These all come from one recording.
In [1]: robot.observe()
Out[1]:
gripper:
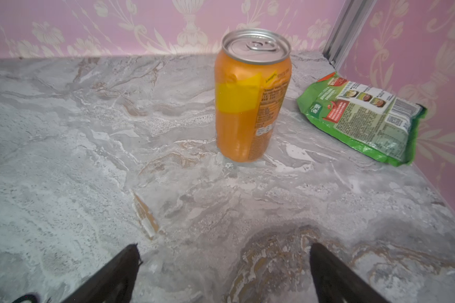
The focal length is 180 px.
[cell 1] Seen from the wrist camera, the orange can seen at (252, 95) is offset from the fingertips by 22 mm right.
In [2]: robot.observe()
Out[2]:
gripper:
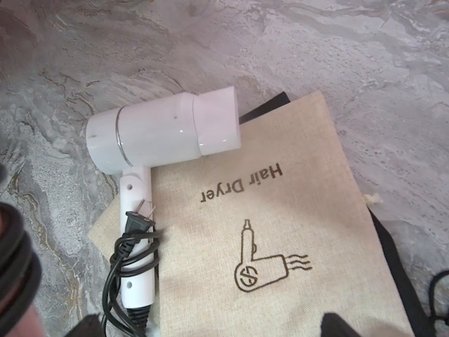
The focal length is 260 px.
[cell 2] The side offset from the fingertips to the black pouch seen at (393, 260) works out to 151 mm right.
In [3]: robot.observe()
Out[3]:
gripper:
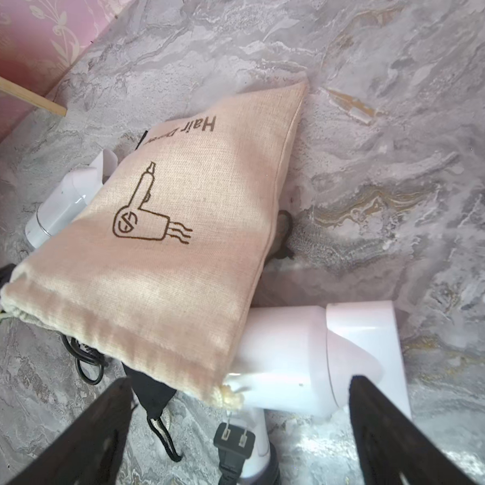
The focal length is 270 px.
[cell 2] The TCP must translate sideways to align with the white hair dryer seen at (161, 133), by 46 mm left.
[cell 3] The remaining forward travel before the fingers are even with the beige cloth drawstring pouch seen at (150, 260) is 118 mm.
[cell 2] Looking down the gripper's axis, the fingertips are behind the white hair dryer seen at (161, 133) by 178 mm.
